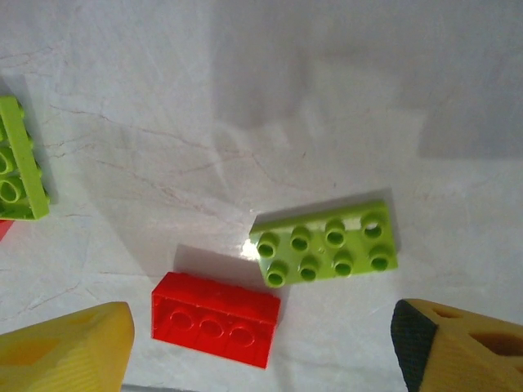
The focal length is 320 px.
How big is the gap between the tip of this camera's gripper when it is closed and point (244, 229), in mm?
74

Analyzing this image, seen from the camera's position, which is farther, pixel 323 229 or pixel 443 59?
pixel 323 229

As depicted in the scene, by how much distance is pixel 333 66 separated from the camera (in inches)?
5.09

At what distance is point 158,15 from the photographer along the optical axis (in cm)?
13.5

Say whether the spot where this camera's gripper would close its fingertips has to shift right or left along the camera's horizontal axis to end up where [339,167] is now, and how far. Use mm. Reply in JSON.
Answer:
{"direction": "right", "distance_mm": 35}

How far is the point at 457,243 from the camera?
14.5 cm

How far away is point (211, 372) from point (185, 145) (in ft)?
0.488

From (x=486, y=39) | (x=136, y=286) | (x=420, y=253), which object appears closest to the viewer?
(x=486, y=39)

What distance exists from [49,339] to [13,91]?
5.79 inches

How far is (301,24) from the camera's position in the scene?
0.126 m

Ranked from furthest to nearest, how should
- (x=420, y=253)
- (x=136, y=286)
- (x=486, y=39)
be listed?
(x=136, y=286), (x=420, y=253), (x=486, y=39)

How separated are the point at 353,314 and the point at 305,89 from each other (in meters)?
0.117

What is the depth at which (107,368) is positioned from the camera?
0.080 m

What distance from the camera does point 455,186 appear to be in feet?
0.449

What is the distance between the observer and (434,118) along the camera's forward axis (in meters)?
0.129

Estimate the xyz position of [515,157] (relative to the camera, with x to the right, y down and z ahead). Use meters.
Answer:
(0.104, -0.016, 0.128)

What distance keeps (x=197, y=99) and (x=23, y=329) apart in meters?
0.107

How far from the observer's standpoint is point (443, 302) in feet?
0.517

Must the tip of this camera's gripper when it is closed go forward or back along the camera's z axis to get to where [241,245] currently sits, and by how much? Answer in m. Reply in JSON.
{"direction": "forward", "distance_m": 0.075}

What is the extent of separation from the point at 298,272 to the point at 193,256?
0.060 m

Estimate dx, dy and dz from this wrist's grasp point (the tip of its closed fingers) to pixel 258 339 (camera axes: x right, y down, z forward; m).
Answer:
(-0.001, 0.038, 0.072)

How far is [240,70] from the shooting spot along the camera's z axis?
0.137 metres

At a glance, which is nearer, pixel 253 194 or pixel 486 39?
pixel 486 39

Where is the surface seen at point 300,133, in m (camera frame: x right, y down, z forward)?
(0.019, -0.028, 0.141)

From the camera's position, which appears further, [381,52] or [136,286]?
[136,286]

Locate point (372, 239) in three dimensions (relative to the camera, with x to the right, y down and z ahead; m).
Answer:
(0.050, 0.018, 0.139)

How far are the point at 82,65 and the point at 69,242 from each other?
0.103m
